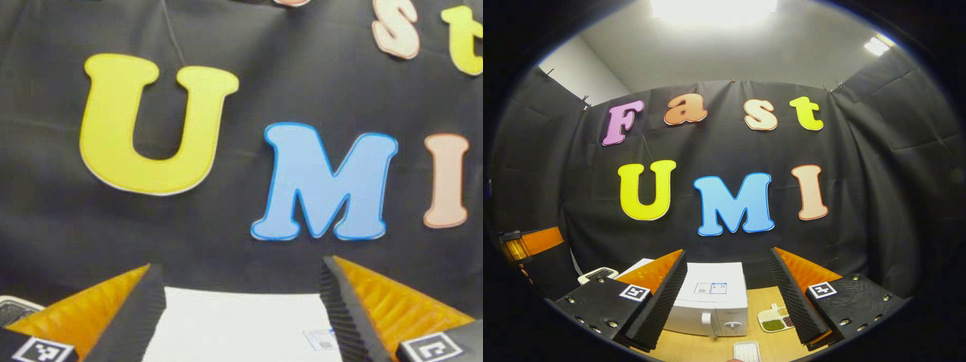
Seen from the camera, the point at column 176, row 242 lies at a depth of 29.2 in.
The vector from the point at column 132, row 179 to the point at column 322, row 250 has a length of 19.2 in.
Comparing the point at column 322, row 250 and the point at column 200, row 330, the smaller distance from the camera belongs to the point at column 200, row 330.
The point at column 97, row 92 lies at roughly 26.7 in from the camera.
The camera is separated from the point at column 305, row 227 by 31.8 in.
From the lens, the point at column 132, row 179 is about 27.6 in away.
